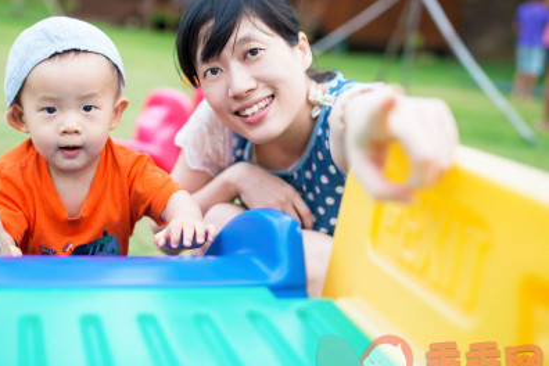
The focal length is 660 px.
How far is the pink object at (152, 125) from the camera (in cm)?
184.6
